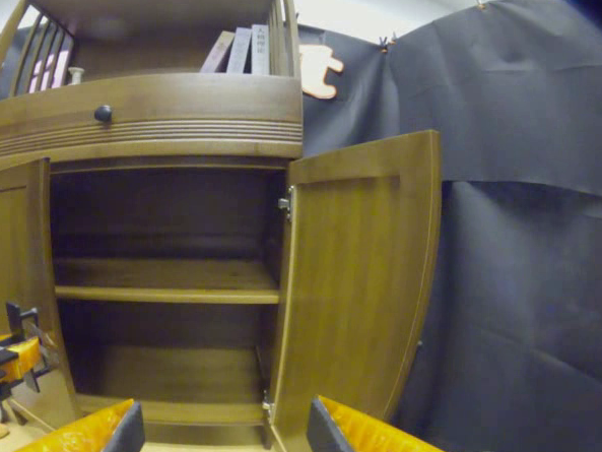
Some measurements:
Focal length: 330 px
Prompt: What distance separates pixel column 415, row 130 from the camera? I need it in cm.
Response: It's 112.5 centimetres away.

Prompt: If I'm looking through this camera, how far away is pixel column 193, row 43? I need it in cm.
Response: I'd estimate 78.5 centimetres.

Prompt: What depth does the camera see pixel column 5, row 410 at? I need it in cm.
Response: It's 37.4 centimetres away.

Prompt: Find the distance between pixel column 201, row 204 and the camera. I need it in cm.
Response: The depth is 75.9 centimetres.

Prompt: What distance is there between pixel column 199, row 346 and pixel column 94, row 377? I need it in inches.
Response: Just about 12.0 inches.

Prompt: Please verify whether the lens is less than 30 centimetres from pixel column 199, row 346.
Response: No

